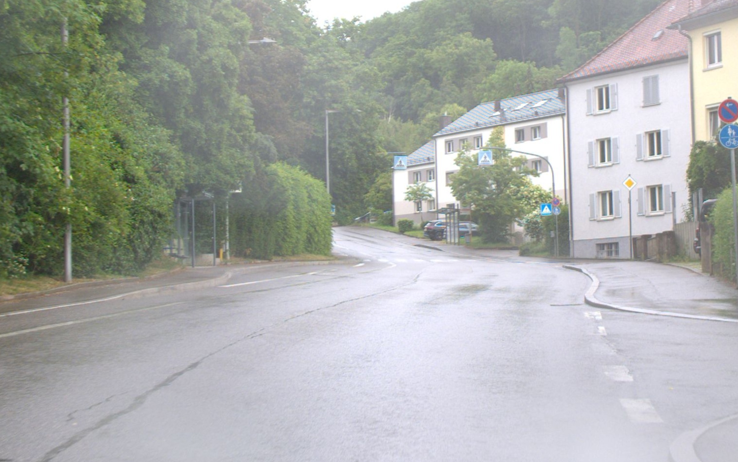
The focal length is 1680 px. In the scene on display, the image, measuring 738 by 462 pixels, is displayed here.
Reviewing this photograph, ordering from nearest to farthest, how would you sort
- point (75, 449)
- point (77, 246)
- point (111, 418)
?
point (75, 449) → point (111, 418) → point (77, 246)

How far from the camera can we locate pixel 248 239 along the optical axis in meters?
62.6

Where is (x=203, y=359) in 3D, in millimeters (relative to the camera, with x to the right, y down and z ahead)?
(-1608, 1239, 16294)

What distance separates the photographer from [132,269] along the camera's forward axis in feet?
117

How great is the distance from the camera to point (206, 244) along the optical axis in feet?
191

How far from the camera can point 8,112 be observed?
27644 mm

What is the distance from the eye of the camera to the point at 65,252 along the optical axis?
3238 centimetres

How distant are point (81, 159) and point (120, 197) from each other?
5.08 feet

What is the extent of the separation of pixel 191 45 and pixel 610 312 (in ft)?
67.3

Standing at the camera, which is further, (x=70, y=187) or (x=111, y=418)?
(x=70, y=187)

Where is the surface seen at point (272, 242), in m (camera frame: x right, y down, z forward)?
(-3.89, 0.45, 67.80)

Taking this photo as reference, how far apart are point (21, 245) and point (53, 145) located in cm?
255

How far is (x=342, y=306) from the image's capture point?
86.0 feet

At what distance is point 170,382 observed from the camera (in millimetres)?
14496

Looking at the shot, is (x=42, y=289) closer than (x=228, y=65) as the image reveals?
Yes

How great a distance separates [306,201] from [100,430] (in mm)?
65809

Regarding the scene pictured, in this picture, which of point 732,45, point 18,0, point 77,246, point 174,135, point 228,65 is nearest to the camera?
point 18,0

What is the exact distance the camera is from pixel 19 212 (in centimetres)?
2895

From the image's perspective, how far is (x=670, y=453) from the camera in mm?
10360

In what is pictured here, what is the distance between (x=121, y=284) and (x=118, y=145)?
532 cm

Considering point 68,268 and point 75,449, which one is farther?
point 68,268

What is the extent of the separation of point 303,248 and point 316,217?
93.2 inches

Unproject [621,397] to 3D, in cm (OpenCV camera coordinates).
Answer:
(205, 134, 1375)
